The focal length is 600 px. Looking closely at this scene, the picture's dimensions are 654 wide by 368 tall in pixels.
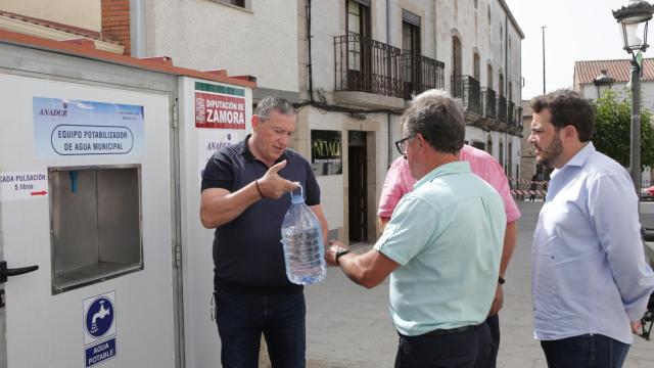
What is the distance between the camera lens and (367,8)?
483 inches

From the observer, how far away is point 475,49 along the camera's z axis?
2078 centimetres

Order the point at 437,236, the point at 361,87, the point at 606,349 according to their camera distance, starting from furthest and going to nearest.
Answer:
the point at 361,87
the point at 606,349
the point at 437,236

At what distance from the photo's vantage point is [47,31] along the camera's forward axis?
19.0 feet

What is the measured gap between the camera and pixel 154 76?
11.2 ft

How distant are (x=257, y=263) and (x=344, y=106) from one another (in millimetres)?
8509

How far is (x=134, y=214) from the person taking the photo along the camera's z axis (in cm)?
340

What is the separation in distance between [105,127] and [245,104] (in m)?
1.31

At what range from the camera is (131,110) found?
126 inches

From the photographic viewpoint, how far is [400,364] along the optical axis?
7.59 ft

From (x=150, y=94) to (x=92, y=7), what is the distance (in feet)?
13.5

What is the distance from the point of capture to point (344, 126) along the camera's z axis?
11422 mm

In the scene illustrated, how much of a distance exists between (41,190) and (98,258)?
818mm

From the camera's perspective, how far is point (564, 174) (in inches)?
109

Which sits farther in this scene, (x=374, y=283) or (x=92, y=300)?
(x=92, y=300)

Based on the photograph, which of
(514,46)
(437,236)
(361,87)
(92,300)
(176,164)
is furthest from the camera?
(514,46)

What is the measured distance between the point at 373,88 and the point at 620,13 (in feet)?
15.9

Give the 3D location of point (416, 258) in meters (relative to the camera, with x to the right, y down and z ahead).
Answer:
(0.33, 0.27, 2.19)

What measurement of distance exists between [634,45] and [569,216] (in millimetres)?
6656

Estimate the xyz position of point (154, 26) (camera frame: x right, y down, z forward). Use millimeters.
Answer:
(-2004, -1838, 6957)

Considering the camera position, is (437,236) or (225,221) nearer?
(437,236)

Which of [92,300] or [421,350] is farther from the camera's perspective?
[92,300]

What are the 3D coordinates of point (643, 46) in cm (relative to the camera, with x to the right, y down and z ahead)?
(428, -186, 809)
